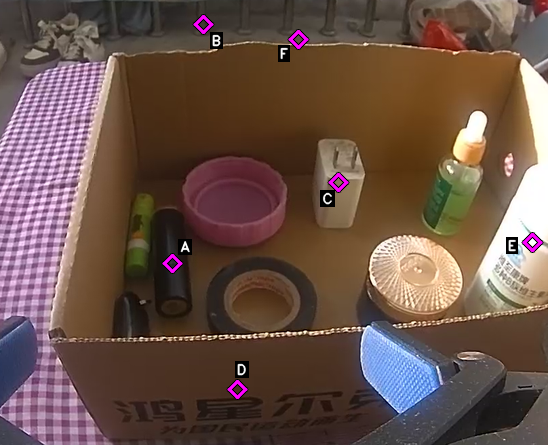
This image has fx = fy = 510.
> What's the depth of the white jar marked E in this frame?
23 cm
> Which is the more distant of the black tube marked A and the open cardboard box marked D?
The black tube
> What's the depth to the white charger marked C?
31 cm
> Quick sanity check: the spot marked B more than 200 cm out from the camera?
No
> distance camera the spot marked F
153 cm
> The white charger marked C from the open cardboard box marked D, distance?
16 cm
